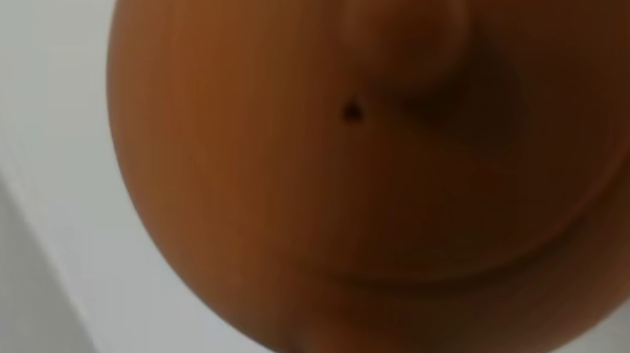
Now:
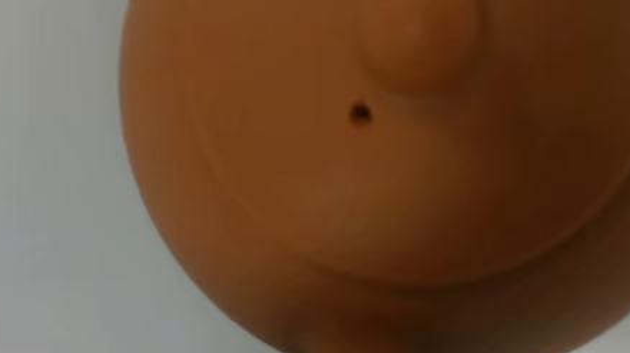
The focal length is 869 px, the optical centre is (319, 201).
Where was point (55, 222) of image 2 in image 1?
out of view
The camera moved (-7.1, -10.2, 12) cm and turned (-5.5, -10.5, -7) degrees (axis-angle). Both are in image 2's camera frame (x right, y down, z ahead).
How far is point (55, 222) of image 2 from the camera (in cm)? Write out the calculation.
Match in image 1: out of view, so can't triangulate
Depth by eye ≈ 34.1 cm
